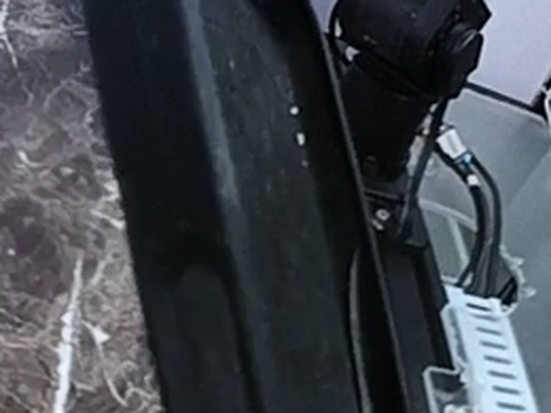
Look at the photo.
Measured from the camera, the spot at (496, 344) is 0.395 metres away.
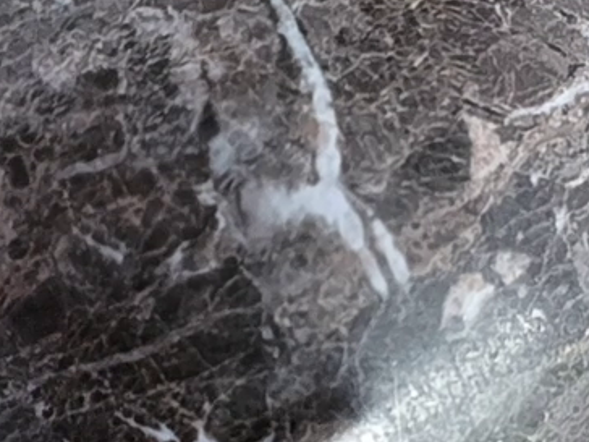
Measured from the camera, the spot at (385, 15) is 0.113 metres away.
